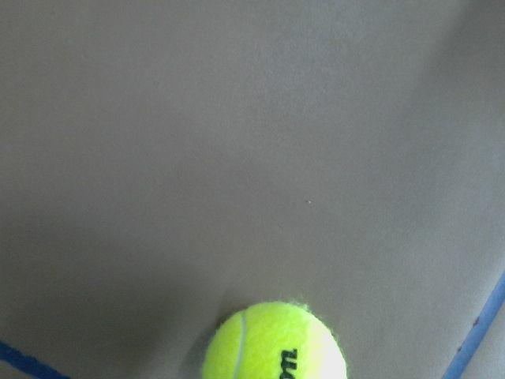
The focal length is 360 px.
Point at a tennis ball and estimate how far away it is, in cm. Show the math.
Pixel: (275, 343)
Opposite edges: (211, 340), (335, 340)
Apparent size = 335 − 211 = 124 px
Real size ≈ 5.9 cm
Distance = focal length × real size / apparent size = 360 × 5.9 / 124 = 17.1 cm
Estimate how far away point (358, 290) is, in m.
0.217
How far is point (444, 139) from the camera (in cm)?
22.3
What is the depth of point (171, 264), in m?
0.204
